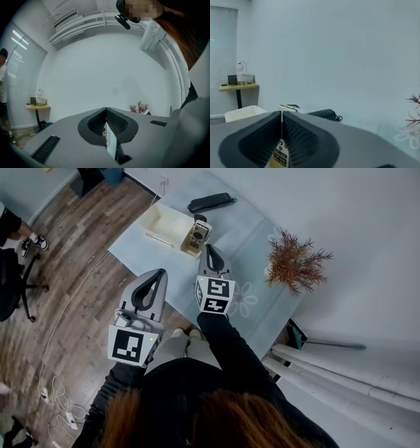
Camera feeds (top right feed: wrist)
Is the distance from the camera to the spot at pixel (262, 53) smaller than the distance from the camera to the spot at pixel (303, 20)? No
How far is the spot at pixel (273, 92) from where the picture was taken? 104.4 centimeters
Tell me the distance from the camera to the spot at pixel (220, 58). 122.0 centimeters
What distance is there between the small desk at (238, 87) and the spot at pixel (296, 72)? 107.7 centimeters
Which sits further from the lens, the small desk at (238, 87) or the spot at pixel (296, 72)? The small desk at (238, 87)
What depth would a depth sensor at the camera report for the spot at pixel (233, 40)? 134.7 centimeters
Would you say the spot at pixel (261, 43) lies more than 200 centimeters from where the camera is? No
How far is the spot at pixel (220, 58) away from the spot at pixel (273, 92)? 139.8 centimeters
